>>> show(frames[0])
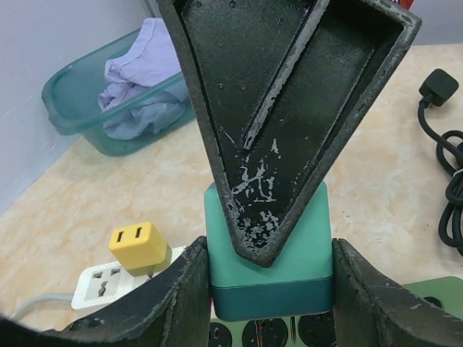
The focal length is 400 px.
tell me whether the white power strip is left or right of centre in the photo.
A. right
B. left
B

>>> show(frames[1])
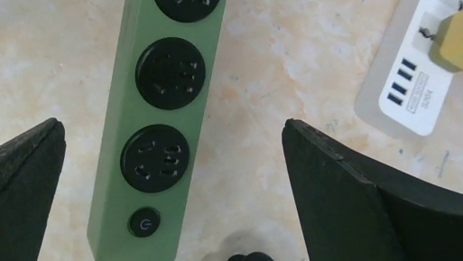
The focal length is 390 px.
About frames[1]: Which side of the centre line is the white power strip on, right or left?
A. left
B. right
B

